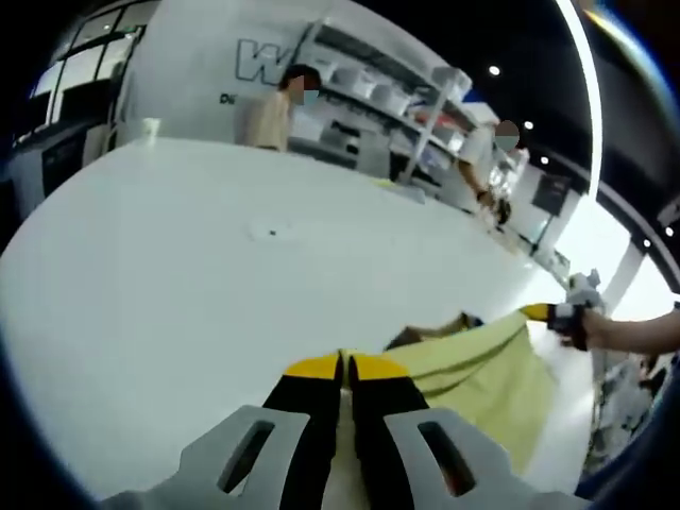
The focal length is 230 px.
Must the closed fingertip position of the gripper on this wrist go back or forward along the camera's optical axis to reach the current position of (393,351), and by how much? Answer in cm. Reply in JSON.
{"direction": "forward", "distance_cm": 6.8}

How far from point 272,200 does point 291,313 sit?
0.860 ft

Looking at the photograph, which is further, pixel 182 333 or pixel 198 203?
pixel 198 203

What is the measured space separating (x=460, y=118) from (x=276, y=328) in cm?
328.6

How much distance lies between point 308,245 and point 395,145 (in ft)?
9.49

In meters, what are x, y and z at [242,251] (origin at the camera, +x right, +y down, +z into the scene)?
(-0.122, -0.005, 0.249)

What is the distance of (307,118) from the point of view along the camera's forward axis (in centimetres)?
185.2

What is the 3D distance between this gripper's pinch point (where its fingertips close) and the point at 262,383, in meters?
0.07

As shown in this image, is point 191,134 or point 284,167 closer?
point 284,167

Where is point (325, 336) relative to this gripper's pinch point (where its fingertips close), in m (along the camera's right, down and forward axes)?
(-0.016, 0.024, 0.073)

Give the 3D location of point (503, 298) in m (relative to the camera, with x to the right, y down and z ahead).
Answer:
(0.377, 0.103, 0.439)

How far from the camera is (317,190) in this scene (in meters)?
0.54

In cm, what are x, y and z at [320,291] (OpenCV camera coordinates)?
(-2.8, 4.0, 24.5)

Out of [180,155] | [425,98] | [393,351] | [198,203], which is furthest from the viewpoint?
[425,98]

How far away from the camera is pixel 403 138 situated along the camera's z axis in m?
2.69

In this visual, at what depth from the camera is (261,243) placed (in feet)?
0.90

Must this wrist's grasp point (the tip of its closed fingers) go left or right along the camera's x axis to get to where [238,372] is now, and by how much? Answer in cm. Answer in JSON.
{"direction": "left", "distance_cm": 7.5}

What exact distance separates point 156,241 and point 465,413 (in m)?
0.36

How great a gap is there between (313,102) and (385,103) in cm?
81.1

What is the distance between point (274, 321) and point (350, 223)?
0.28 metres

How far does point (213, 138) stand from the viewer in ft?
6.08

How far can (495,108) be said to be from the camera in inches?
112.15

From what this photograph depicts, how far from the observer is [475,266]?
1.743 ft

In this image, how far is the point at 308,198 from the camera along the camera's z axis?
1.533 feet

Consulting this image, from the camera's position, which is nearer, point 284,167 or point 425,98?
point 284,167

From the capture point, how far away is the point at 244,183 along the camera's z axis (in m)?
0.42

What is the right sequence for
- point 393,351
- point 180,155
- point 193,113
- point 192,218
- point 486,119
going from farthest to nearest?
point 486,119, point 193,113, point 180,155, point 192,218, point 393,351
